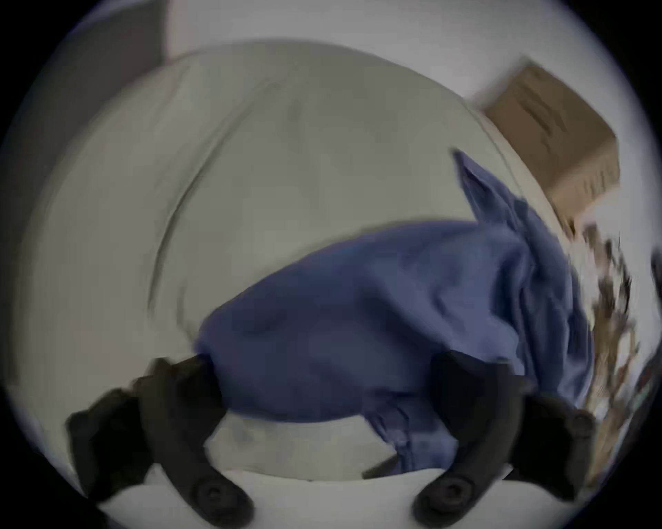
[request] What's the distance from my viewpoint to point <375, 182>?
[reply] 14 centimeters
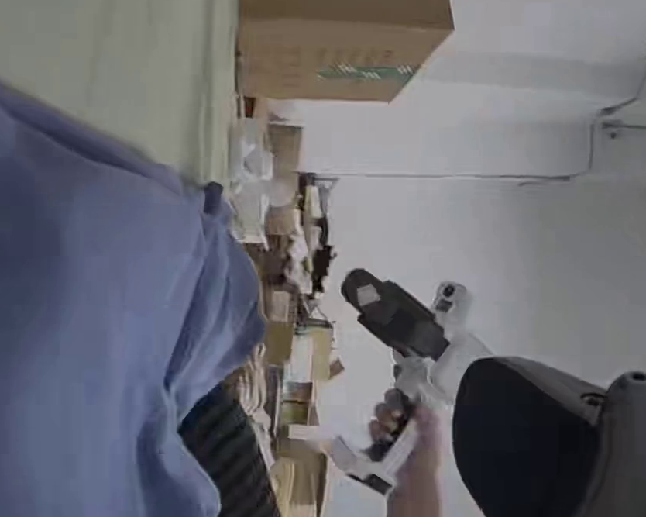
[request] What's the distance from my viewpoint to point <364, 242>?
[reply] 347 centimeters
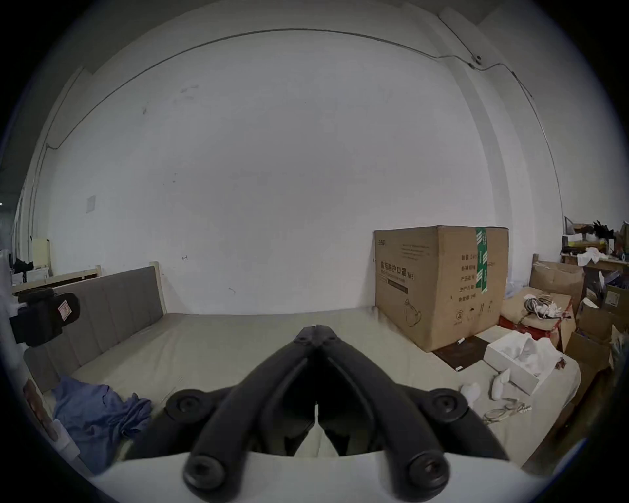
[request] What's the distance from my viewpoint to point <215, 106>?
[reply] 98 centimeters
